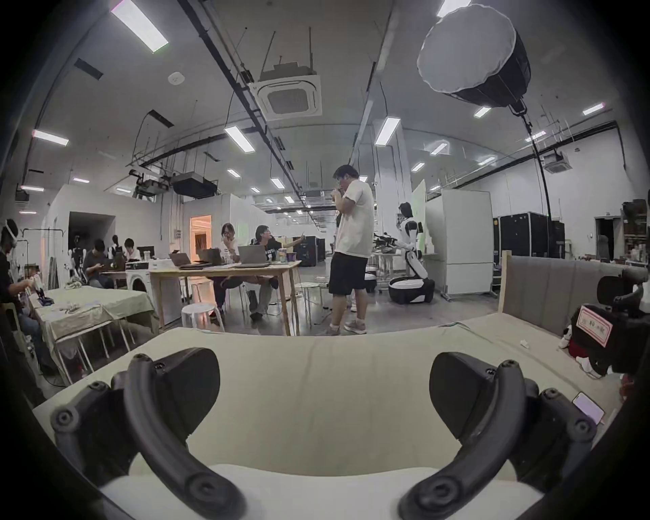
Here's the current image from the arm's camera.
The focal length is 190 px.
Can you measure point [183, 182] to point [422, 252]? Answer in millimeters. 6976 mm.
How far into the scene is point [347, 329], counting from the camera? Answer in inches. 74.9 in.
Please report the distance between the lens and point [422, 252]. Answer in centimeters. 309.7 cm.
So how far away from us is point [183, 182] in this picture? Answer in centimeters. 485.7 cm.
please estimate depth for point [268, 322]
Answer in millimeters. 2260 mm.
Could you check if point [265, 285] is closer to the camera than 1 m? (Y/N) N.
